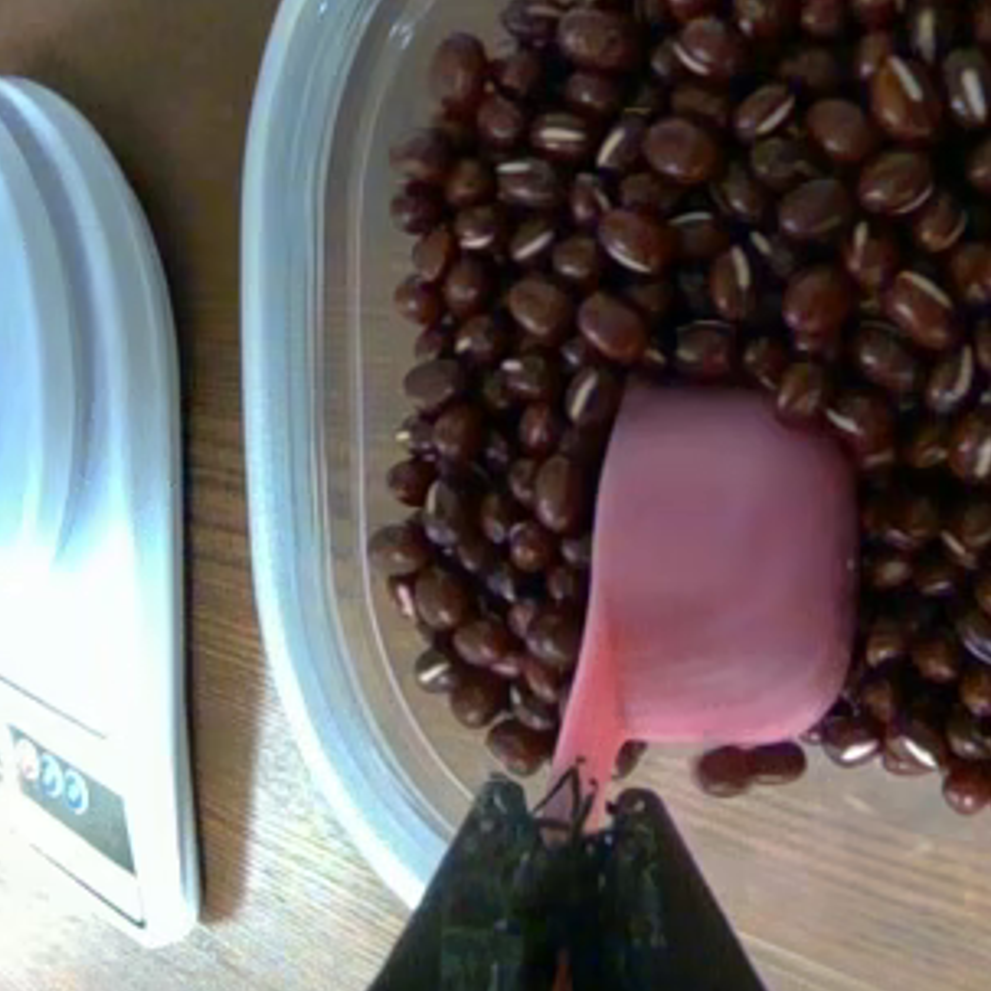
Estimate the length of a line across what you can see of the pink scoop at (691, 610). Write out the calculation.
Actual size ≈ 2.6 cm
Edges: (592, 594), (850, 637)
Size in pixels = √((850 - 592)² + (637 - 594)²) = 262 px
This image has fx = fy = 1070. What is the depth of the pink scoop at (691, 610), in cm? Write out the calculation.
Distance = focal length × actual size / size in pixels = 1070 × 2.6 / 262 = 10.6 cm
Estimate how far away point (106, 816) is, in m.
0.272
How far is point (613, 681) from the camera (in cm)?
10.1
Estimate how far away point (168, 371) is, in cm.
25.5
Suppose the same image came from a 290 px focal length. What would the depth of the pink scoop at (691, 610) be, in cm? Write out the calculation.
Distance = focal length × actual size / size in pixels = 290 × 2.6 / 262 = 2.9 cm
